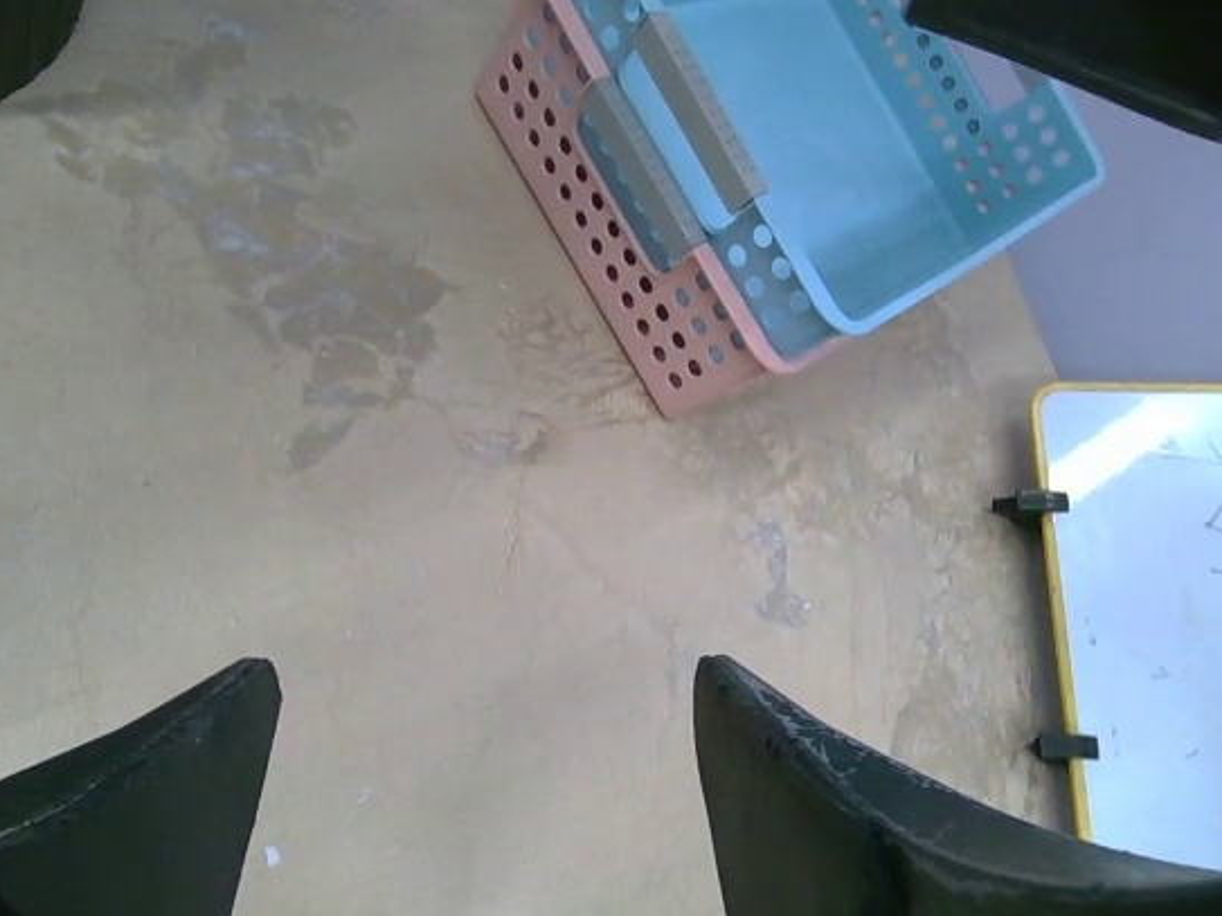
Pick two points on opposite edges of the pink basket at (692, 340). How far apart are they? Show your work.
True size ~ 19.2 cm
Opposite edges: (509, 28), (728, 392)
Size in the image = sqrt((728 - 509)**2 + (392 - 28)**2) = 425 px
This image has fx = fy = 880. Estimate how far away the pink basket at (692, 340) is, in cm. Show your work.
Depth = focal length * true size / size in the image = 880 * 19.2 / 425 = 39.8 cm
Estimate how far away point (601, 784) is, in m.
0.368
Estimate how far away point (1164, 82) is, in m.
0.173
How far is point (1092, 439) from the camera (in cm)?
55.4
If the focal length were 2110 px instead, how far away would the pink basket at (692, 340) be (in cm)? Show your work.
Depth = focal length * true size / size in the image = 2110 * 19.2 / 425 = 95.3 cm
